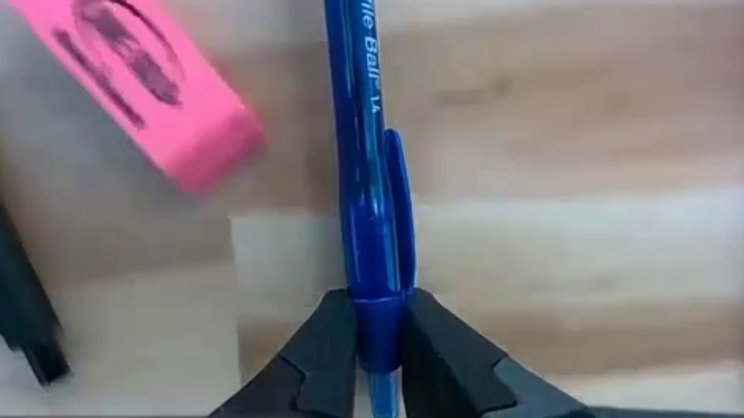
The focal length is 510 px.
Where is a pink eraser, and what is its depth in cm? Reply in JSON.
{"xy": [119, 43], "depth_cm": 9.6}
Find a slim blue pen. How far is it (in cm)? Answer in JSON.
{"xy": [377, 224], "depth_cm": 9.7}
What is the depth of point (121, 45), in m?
0.10
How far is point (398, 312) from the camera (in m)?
0.10
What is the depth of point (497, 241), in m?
0.12
